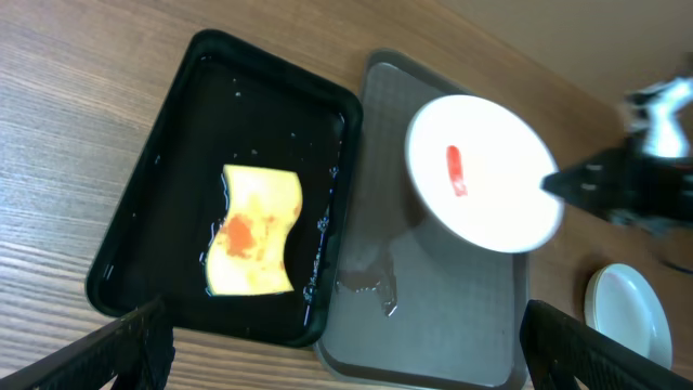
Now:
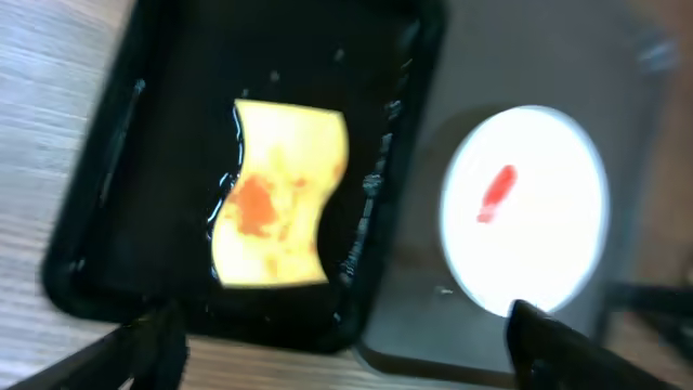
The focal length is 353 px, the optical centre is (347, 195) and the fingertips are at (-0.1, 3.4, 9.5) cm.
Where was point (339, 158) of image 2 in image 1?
[297, 202]
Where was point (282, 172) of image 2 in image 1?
[257, 212]
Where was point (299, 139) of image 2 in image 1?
[268, 189]
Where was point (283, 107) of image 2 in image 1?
[256, 169]
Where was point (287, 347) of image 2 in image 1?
[265, 342]
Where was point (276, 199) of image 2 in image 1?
[254, 231]
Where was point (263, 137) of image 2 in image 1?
[244, 188]
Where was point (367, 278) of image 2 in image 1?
[323, 291]
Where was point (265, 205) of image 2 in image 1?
[246, 235]
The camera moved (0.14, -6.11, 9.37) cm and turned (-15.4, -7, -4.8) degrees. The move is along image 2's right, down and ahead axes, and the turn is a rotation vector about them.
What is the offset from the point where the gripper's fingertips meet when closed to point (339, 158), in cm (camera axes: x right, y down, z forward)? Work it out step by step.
Same point in image 1: (297, 202)
Lens distortion: small
Without the rotation = (297, 202) rotated by (15.4, 7, 4.8) degrees = (343, 103)
Disparity in y = 103 − 158 = -55 px
Pixels from centre = 103 − 195 = -92 px
Depth = (focal length × move down − pixels from centre × move ahead) ÷ disparity = (353 × (-6.11) − (-92) × 9.37) ÷ (-55) = (-2156.83 − (-862.04)) ÷ (-55) = -1294.79 ÷ (-55) = 23.5 cm
Right of the camera = (x − centre x) × depth ÷ focal length = (339 − 347) × 23.5 ÷ 353 = -0.5 cm
Down from the camera = (y − centre y) × depth ÷ focal length = (158 − 195) × 23.5 ÷ 353 = -2.5 cm
From the fingertips = (right, down, depth) − fingertips = (-0.5, -2.5, 23.5) − (-0.1, 3.4, 9.5) = (-0.4, -5.9, 14.0) cm
Between the fingers? no
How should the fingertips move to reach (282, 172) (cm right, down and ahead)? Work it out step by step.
Same point in image 1: (257, 212)
Lens distortion: small
Without the rotation = (257, 212) rotated by (15.4, 7, 4.8) degrees = (303, 111)
Disparity in y = 111 − 172 = -61 px
Pixels from centre = 111 − 195 = -84 px
Depth = (focal length × move down − pixels from centre × move ahead) ÷ disparity = (353 × (-6.11) − (-84) × 9.37) ÷ (-61) = (-2156.83 − (-787.08)) ÷ (-61) = -1369.75 ÷ (-61) = 22.5 cm
Right of the camera = (x − centre x) × depth ÷ focal length = (282 − 347) × 22.5 ÷ 353 = -4.1 cm
Down from the camera = (y − centre y) × depth ÷ focal length = (172 − 195) × 22.5 ÷ 353 = -1.5 cm
From the fingertips = (right, down, depth) − fingertips = (-4.1, -1.5, 22.5) − (-0.1, 3.4, 9.5) = (-4.0, -4.9, 13.0) cm
Between the fingers? no
